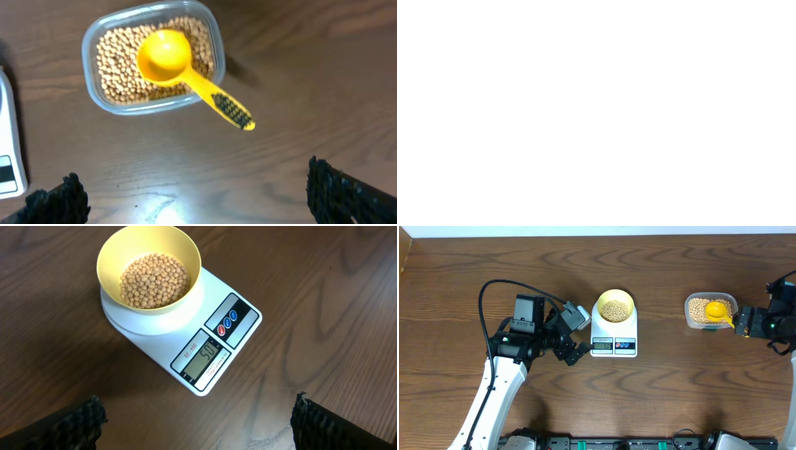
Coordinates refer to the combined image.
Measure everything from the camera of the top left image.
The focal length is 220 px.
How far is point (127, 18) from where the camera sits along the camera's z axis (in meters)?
0.254

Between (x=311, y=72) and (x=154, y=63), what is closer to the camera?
(x=154, y=63)

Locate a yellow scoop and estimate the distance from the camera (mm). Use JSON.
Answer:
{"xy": [176, 63], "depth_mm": 256}

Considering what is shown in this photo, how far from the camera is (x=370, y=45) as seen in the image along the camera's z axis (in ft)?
1.020

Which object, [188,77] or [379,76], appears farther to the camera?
[379,76]

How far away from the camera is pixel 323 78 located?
312mm

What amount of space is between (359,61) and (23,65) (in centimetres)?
48.9

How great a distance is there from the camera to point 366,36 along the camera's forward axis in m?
0.311

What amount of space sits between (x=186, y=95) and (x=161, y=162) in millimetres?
122

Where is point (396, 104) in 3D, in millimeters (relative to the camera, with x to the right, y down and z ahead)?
(262, -10, 308)

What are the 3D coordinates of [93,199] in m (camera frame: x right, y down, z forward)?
(-0.155, 0.127, 0.321)

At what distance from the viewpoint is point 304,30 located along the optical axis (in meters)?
0.314

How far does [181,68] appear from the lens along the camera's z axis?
0.821 ft

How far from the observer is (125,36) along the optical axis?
266 mm

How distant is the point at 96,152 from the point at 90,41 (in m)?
0.160

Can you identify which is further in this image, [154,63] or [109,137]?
[109,137]

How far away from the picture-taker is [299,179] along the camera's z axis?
310 millimetres

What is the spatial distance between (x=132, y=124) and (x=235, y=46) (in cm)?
18.5
